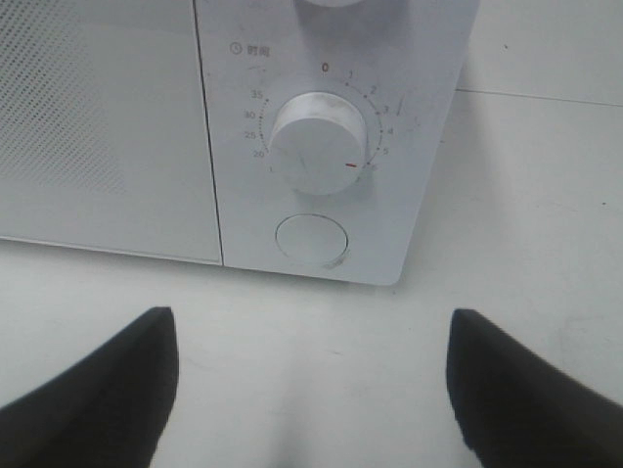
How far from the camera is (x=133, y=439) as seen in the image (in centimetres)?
9.6

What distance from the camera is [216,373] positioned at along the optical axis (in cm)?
23.8

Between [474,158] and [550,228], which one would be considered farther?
[474,158]

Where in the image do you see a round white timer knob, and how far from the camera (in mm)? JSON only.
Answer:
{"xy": [317, 144], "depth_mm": 179}

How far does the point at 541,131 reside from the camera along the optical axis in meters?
0.41

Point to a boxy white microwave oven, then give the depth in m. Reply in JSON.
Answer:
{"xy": [430, 86], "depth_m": 0.175}

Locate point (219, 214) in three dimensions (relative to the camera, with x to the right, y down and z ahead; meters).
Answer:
(-0.044, -0.009, 0.236)

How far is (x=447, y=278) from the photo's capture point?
0.29 meters

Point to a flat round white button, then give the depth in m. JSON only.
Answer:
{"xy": [313, 241], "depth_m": 0.241}

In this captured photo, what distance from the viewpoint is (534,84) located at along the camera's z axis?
18.51 inches

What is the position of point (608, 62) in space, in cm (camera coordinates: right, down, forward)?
(31.3, -18.1, 51.3)

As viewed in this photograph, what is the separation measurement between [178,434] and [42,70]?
6.32 inches

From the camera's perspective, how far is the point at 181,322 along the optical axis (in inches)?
10.13

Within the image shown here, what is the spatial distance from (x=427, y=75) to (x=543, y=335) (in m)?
0.17

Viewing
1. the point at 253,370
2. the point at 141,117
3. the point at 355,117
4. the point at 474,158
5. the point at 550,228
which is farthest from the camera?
the point at 474,158

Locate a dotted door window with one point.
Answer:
[86,107]

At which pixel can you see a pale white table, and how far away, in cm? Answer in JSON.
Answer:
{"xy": [533, 196], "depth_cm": 35.0}

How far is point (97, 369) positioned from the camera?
8.6 centimetres

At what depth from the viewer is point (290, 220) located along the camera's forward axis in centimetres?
23.2

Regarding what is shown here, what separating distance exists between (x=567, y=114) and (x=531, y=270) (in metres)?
0.21

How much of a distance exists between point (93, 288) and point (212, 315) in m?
0.07

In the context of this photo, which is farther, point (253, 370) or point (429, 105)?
point (253, 370)
